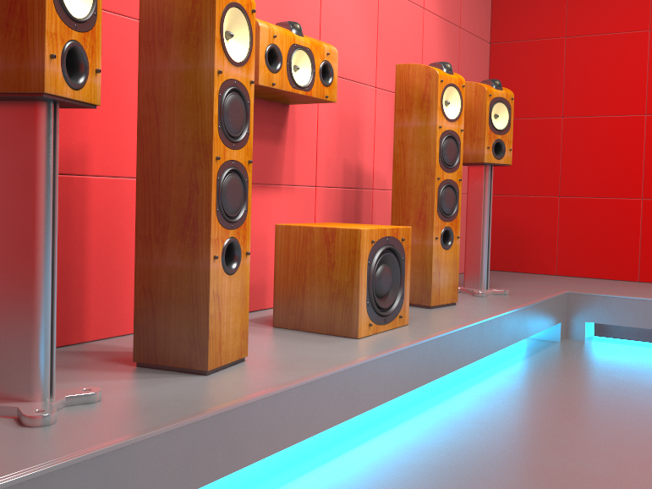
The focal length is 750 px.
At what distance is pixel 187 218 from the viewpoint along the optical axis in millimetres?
1917

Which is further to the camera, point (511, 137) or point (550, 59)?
point (550, 59)

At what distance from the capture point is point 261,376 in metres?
1.93

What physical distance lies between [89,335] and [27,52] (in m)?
1.08

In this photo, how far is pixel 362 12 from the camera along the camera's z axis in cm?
351

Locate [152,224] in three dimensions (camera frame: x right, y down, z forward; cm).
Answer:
(-45, -5, 196)

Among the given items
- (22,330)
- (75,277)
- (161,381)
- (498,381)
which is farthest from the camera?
(498,381)

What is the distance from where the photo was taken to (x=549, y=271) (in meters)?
4.72

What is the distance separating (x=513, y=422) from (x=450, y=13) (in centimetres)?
273

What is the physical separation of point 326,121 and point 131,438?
2128 mm

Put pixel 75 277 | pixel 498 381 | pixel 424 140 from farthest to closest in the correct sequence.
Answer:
pixel 424 140
pixel 498 381
pixel 75 277

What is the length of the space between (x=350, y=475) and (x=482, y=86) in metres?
2.20

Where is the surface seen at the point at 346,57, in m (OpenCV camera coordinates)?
(0.09, -0.85, 3.42)

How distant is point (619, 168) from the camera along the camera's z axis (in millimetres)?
4456

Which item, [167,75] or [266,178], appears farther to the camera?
[266,178]

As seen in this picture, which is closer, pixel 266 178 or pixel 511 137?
pixel 266 178

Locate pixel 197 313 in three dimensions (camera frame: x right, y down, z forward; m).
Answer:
(-0.32, 0.17, 1.92)

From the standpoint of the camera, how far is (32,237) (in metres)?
1.56

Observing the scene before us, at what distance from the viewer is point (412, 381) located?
7.84 ft

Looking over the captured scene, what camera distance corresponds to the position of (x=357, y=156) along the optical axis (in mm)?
3547

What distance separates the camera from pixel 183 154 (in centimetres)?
191

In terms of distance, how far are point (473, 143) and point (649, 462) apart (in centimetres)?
190

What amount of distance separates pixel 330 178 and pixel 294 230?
2.78ft
